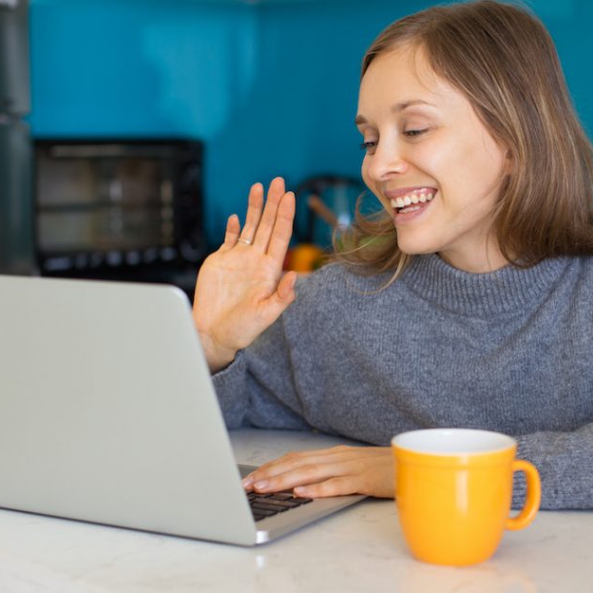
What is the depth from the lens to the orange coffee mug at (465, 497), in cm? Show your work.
Edge pixels: (395, 497), (541, 497)
Physical size across the line of sight ≈ 10.6 cm
Size in the image = 541 - 395 = 146 px
Focal length ≈ 1160 px
Distance = focal length · physical size / size in the image = 1160 · 10.6 / 146 = 84.2 cm
